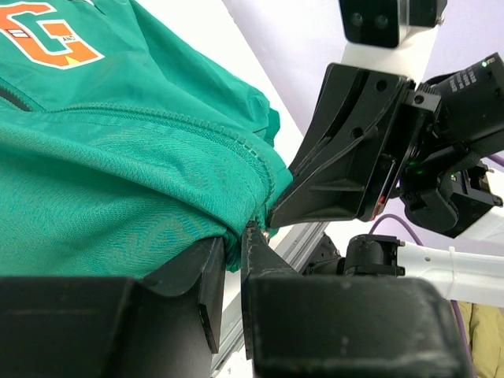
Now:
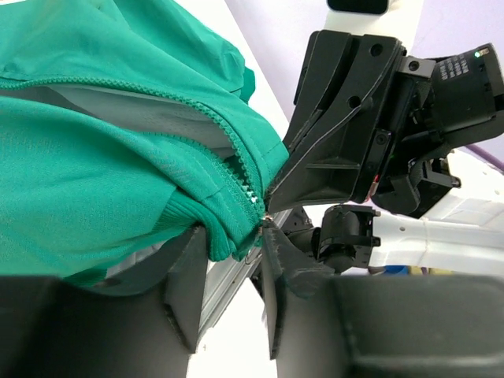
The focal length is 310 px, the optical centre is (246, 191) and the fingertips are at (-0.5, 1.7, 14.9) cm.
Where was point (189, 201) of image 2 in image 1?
[202, 217]
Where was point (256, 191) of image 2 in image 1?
[260, 209]
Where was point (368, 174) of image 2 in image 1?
[373, 195]
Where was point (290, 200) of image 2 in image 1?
[292, 217]
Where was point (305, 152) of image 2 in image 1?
[307, 177]
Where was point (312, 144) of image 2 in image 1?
[314, 170]
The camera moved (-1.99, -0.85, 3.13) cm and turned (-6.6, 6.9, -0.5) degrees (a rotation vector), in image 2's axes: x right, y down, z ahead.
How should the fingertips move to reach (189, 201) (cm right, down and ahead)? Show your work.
Match in image 1: (202, 217)
Lens distortion: small
Without the rotation = (202, 217) rotated by (6.6, -6.9, 0.5) degrees = (163, 181)
Parallax in x = 163 - 189 = -26 px
Pixels from centre = 163 - 246 = -83 px
Depth = (focal length × move right - pixels from centre × move ahead) / parallax = (310 × (-1.99) - (-83) × 3.13) / (-26) = (-616.9 - (-259.79)) / (-26) = -357.11 / (-26) = 13.7 cm
Right of the camera = (x - centre x) × depth / focal length = (189 - 246) × 13.7 / 310 = -2.5 cm
Down from the camera = (y - centre y) × depth / focal length = (201 - 191) × 13.7 / 310 = 0.4 cm
Offset = (right, down, depth) - fingertips = (-2.5, 0.4, 13.7) - (-0.5, 1.7, 14.9) = (-2.0, -1.3, -1.2) cm
Between the fingers? maybe
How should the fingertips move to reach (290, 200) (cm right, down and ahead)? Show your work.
Match in image 1: (292, 217)
Lens distortion: small
Without the rotation = (292, 217) rotated by (6.6, -6.9, 0.5) degrees = (254, 181)
Parallax in x = 254 - 290 = -36 px
Pixels from centre = 254 - 246 = 8 px
Depth = (focal length × move right - pixels from centre × move ahead) / parallax = (310 × (-1.99) - 8 × 3.13) / (-36) = (-616.9 - 25.04) / (-36) = -641.94 / (-36) = 17.8 cm
Right of the camera = (x - centre x) × depth / focal length = (290 - 246) × 17.8 / 310 = 2.5 cm
Down from the camera = (y - centre y) × depth / focal length = (200 - 191) × 17.8 / 310 = 0.5 cm
Offset = (right, down, depth) - fingertips = (2.5, 0.5, 17.8) - (-0.5, 1.7, 14.9) = (3.0, -1.2, 2.9) cm
Between the fingers? no
